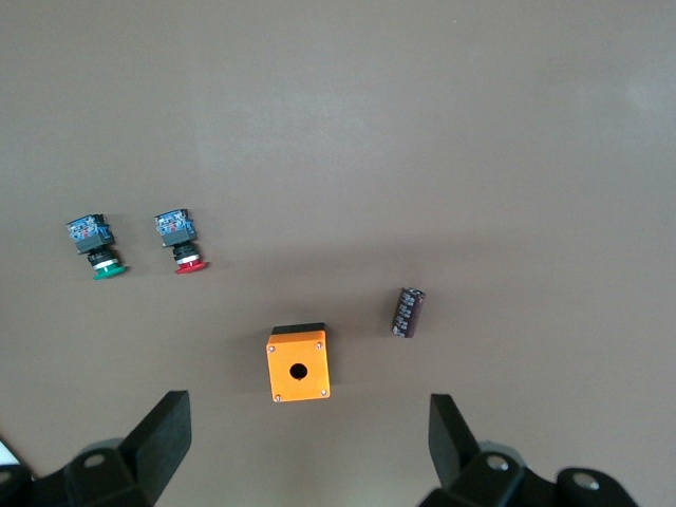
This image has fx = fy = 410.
check: width of the orange box < 10 cm?
=> yes
Depth of the orange box from the viewer? In centimetres, please.
=> Looks like 50.0 cm.
